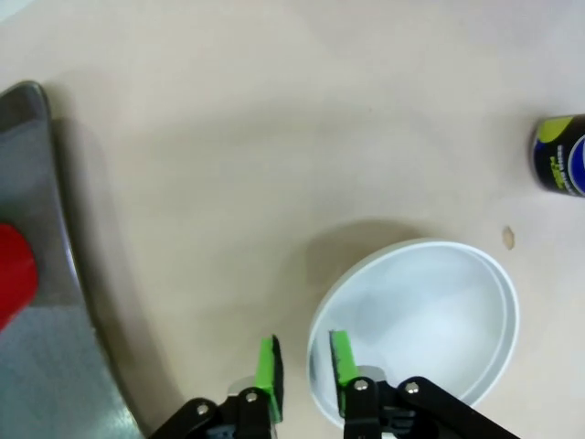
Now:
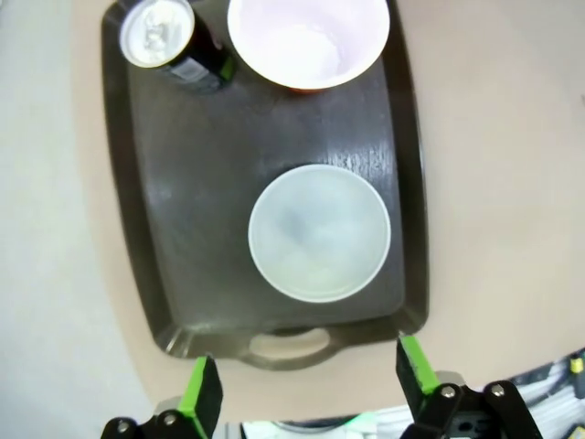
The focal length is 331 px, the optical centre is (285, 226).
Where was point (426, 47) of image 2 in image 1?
[137, 210]
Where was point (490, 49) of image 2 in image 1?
[298, 170]
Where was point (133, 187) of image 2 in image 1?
out of view
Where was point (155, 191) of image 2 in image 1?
out of view
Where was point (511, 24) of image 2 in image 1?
[368, 86]
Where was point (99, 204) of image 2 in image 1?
out of view
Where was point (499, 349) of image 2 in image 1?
out of view
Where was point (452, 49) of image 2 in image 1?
[193, 200]
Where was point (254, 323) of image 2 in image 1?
out of view
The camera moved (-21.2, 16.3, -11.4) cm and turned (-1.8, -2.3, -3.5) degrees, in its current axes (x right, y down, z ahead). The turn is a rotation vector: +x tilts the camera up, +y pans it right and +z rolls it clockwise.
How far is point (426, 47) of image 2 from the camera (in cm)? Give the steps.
Match in image 1: (137, 210)
Lens distortion: too large to triangulate
Depth ~ 27.9 cm
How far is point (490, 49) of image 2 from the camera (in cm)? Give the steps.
Match in image 1: (298, 170)
Lens distortion: too large to triangulate
Depth ~ 28.1 cm
